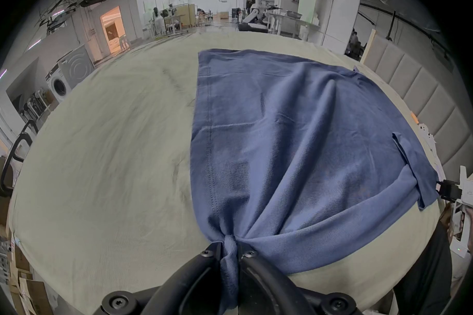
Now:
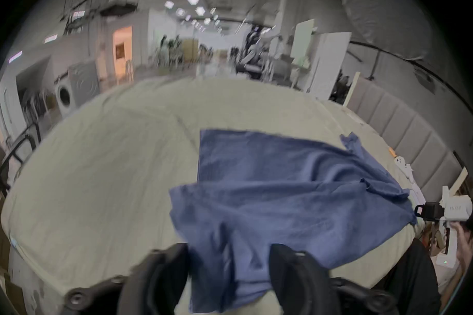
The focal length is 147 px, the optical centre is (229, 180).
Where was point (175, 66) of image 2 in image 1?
[173, 33]
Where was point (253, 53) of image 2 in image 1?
[256, 12]
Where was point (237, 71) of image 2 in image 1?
[240, 30]
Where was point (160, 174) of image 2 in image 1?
[135, 130]
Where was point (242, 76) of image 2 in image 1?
[245, 32]
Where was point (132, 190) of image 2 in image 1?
[104, 154]
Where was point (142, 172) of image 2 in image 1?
[117, 131]
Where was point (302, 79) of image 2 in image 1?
[312, 36]
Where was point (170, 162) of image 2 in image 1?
[148, 114]
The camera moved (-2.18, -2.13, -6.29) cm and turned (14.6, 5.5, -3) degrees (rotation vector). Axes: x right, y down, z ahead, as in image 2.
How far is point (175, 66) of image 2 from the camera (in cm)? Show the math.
Match in image 1: (173, 33)
Lens distortion: too large to triangulate
Estimated depth ≈ 398.6 cm
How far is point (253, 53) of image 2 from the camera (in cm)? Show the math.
Match in image 1: (256, 12)
Lens distortion: too large to triangulate
Estimated depth ≈ 279.6 cm
